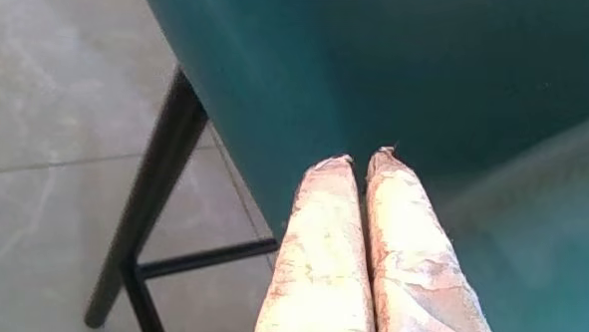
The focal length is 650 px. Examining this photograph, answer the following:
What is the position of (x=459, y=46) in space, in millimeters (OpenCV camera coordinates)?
(93, -67, 368)

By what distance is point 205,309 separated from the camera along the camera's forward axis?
0.907m

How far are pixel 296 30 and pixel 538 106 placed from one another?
136 millimetres

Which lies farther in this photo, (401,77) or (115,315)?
(115,315)

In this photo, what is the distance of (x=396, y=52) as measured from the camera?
0.348 m

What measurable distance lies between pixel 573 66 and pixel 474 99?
0.087 m

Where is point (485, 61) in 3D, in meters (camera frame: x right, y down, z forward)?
(0.106, -0.058, 0.365)

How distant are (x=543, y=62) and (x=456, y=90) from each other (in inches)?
2.94

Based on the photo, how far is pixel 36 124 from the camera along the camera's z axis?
1.031 meters

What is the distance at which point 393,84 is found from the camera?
33.0 cm

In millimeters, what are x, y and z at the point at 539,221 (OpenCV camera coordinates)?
(71, 16, 186)

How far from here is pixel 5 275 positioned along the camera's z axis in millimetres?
849

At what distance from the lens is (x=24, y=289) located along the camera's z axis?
844 millimetres

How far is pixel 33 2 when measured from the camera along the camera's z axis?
1214mm

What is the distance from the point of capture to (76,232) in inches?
36.44

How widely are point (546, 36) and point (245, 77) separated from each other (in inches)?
7.65

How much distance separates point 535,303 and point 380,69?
165 mm

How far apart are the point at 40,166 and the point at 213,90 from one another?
0.711 metres

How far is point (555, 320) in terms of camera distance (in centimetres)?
20.5
